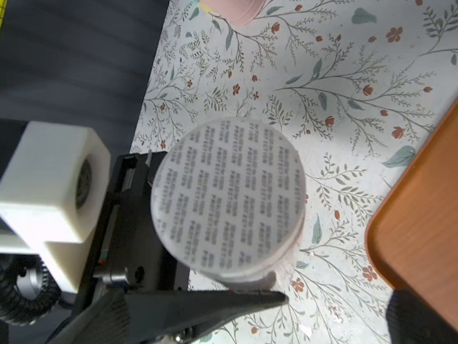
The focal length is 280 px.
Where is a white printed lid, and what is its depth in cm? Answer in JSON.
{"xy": [228, 191], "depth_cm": 9.9}
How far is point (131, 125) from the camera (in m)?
0.691
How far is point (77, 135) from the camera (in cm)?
9.6
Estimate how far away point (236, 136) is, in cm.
10.9
